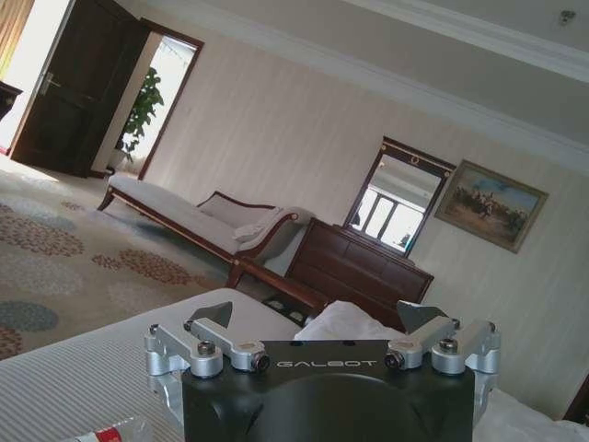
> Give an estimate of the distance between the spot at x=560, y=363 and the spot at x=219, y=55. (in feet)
14.6 ft
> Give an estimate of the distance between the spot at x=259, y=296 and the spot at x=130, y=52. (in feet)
10.3 ft
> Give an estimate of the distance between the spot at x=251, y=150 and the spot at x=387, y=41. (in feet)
5.4 ft
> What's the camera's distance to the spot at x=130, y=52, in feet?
13.4 ft
